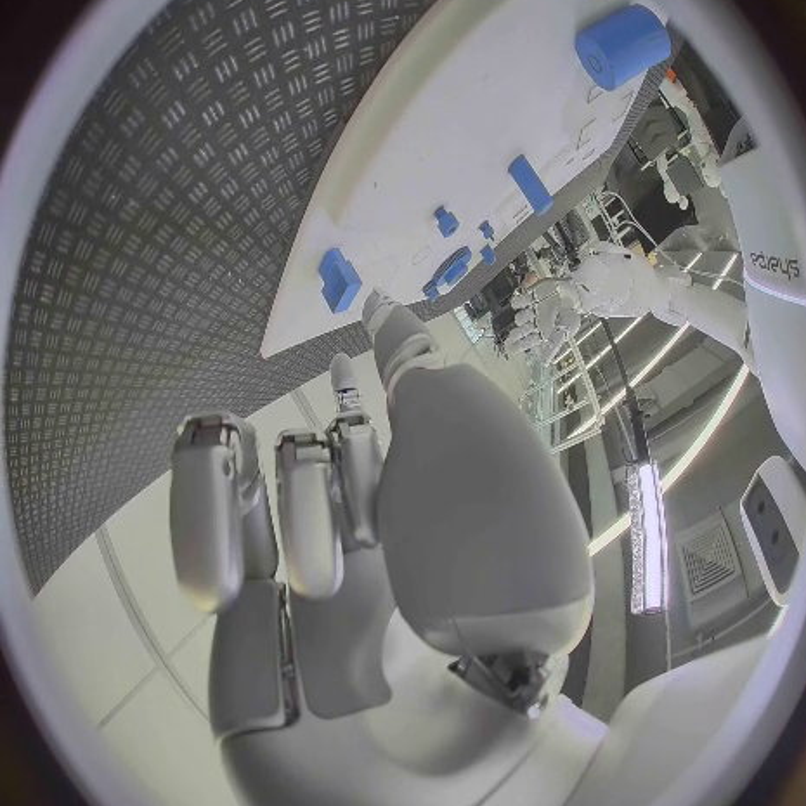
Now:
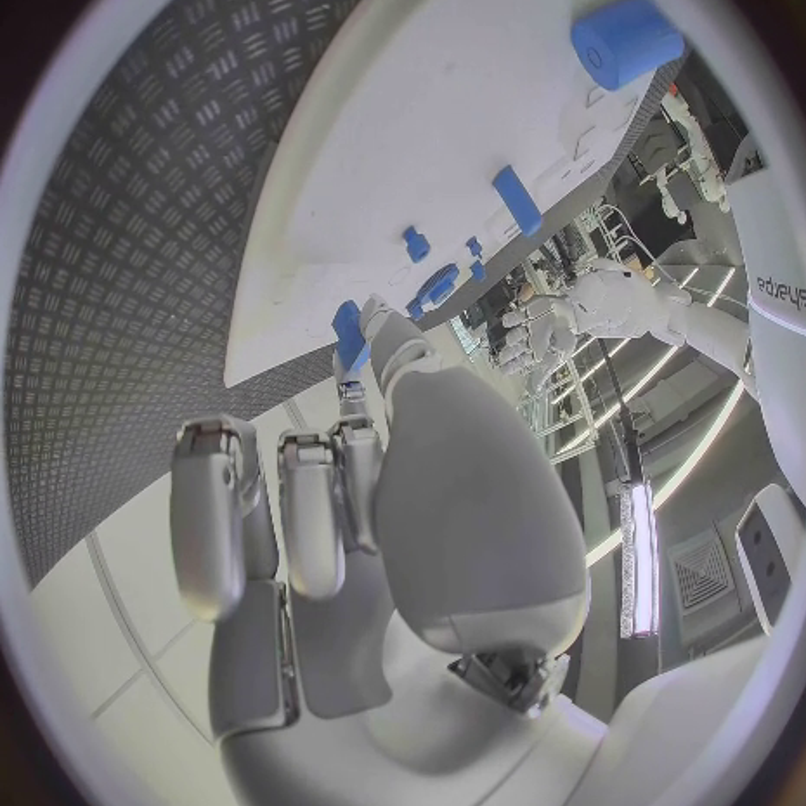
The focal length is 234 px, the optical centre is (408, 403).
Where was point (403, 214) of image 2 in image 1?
[436, 194]
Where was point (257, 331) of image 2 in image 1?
[297, 300]
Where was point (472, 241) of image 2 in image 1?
[484, 225]
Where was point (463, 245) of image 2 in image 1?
[477, 228]
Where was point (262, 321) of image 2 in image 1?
[304, 289]
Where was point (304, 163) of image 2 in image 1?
[372, 142]
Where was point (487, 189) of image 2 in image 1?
[503, 175]
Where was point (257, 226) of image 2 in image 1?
[318, 194]
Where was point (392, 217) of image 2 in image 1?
[428, 197]
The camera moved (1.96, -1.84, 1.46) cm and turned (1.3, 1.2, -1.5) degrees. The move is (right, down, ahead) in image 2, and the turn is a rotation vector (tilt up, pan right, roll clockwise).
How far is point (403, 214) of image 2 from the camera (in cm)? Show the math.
Match in image 1: (436, 194)
Lens distortion: too large to triangulate
Estimated depth ≈ 10.5 cm
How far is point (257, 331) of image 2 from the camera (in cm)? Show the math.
Match in image 1: (297, 300)
Lens distortion: too large to triangulate
Estimated depth ≈ 12.9 cm
